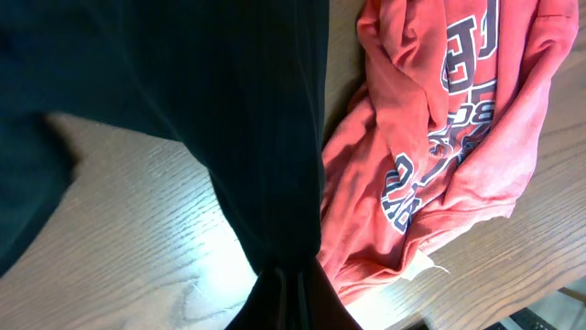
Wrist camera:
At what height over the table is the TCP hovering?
About 17.3 cm
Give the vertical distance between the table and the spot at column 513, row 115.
About 3.0 cm
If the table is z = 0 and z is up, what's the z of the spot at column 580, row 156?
About 0.0 cm
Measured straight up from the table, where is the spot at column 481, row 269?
About 0.0 cm
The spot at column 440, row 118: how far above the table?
About 4.1 cm
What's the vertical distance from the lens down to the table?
About 25.1 cm
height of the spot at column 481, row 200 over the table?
About 2.4 cm
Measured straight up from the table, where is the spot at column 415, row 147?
About 4.5 cm
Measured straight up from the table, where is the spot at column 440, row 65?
About 4.4 cm
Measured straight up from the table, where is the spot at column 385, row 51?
About 2.3 cm
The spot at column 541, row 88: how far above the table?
About 3.6 cm
